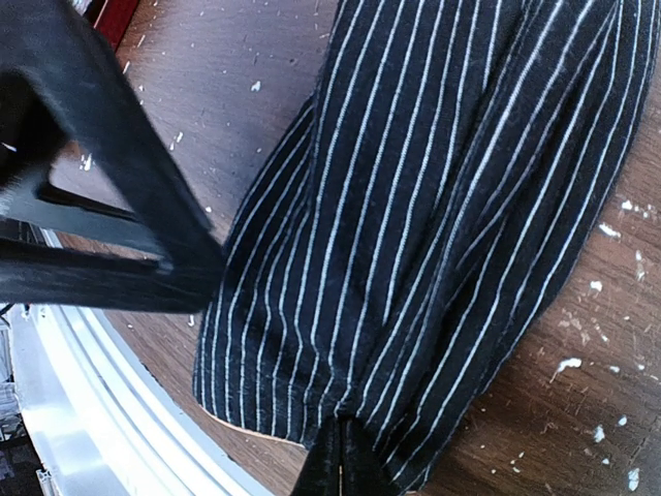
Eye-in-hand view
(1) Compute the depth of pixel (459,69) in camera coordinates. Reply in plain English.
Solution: Depth: 7.8 centimetres.
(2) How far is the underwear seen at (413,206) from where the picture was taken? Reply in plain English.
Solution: 8.6 centimetres from the camera.
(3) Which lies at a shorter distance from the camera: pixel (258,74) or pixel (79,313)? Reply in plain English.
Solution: Pixel (258,74), by the look of it.
